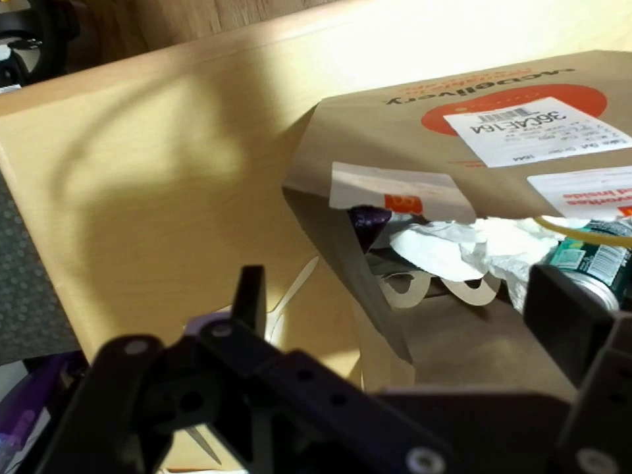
Is the green can located at column 599, row 263 nearer the camera than pixel column 197, row 211 is?
Yes
Say which is more distant from the camera: pixel column 9, row 25 or pixel column 76, row 112.
Pixel column 9, row 25
I need to know: is pixel column 307, row 327 over 100 centimetres from the camera?
No
What's the camera depth reading for pixel column 407, row 249?
38.0 centimetres
Tell which is farther away: pixel column 297, row 269 or pixel column 392, row 162.
Pixel column 297, row 269
